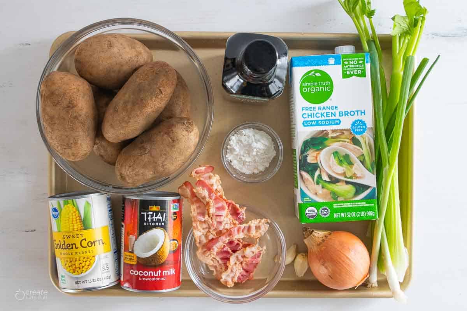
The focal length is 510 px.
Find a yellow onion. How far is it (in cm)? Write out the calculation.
Position in the image: (336, 257)
Edges: (303, 231), (364, 280)
Size in the image = √((364 - 303)² + (280 - 231)²) = 78 px
Real size ≈ 9.4 cm
Distance = focal length · real size / size in the image = 510 · 9.4 / 78 = 61.5 cm
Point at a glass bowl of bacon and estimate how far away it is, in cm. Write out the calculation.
Position in the image: (229, 243)
Edges: (191, 172), (259, 297)
Size in the image = √((259 - 191)² + (297 - 172)²) = 142 px
Real size ≈ 17.1 cm
Distance = focal length · real size / size in the image = 510 · 17.1 / 142 = 61.4 cm
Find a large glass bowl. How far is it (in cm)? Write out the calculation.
Position in the image: (160, 51)
Edges: (86, 184), (170, 32)
Size in the image = √((170 - 86)² + (184 - 32)²) = 174 px
Real size ≈ 19.8 cm
Distance = focal length · real size / size in the image = 510 · 19.8 / 174 = 58.0 cm
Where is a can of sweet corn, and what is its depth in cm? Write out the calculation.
Position in the image: (84, 240)
Edges: (77, 192), (90, 290)
Size in the image = √((90 - 77)² + (290 - 192)²) = 99 px
Real size ≈ 11.3 cm
Distance = focal length · real size / size in the image = 510 · 11.3 / 99 = 58.2 cm
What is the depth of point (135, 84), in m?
0.513
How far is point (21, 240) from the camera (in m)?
0.668
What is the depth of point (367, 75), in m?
0.596
